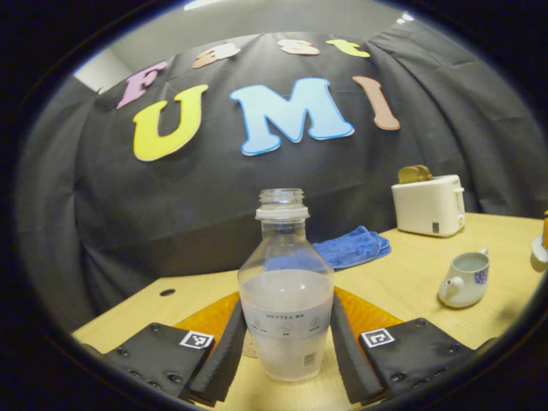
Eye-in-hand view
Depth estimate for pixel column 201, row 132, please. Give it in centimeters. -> 54.0cm
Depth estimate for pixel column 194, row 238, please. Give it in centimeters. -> 55.1cm
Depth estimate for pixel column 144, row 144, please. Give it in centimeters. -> 54.4cm
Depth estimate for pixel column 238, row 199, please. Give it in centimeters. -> 54.0cm
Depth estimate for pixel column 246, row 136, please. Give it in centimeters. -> 53.6cm
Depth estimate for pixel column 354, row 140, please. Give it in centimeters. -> 53.5cm
